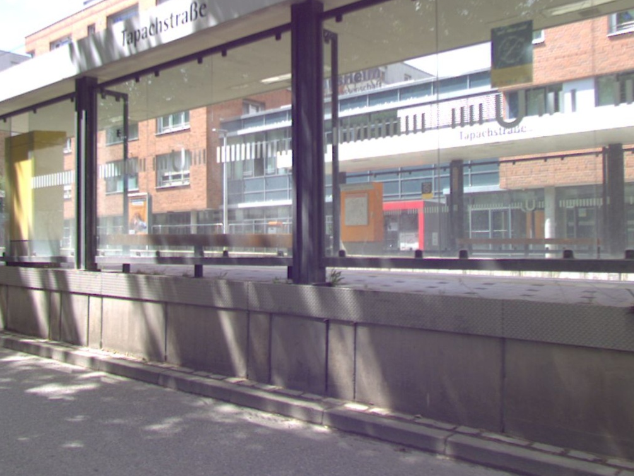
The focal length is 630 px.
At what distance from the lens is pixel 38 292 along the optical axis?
8072 mm

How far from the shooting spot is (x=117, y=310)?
274 inches

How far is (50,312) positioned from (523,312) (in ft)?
19.8

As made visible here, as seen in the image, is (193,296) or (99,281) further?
(99,281)

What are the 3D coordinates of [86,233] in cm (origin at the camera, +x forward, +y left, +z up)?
(753, 282, 5)

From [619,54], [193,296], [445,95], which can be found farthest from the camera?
[193,296]

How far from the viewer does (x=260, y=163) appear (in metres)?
5.79

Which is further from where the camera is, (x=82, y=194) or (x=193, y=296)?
(x=82, y=194)

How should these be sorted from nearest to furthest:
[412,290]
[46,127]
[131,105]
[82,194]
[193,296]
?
[412,290]
[193,296]
[82,194]
[131,105]
[46,127]

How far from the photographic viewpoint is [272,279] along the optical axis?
21.1 feet

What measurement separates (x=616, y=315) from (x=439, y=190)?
1.47 m

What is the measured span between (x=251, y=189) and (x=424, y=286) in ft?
81.4

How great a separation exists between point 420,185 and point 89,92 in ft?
15.4

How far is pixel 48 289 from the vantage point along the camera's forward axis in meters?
7.90

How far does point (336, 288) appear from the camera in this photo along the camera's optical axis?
509 centimetres

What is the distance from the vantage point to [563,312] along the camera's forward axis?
4.00 metres

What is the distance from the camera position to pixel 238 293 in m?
5.76

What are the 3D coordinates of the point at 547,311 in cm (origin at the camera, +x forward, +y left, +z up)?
(410, -146, -45)

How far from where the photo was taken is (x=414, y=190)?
4.85 m

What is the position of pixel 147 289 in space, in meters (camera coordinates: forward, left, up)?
(6.60, 1.80, -0.53)

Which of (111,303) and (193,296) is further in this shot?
(111,303)

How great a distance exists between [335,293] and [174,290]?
205 cm

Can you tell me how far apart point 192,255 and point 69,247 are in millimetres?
2426
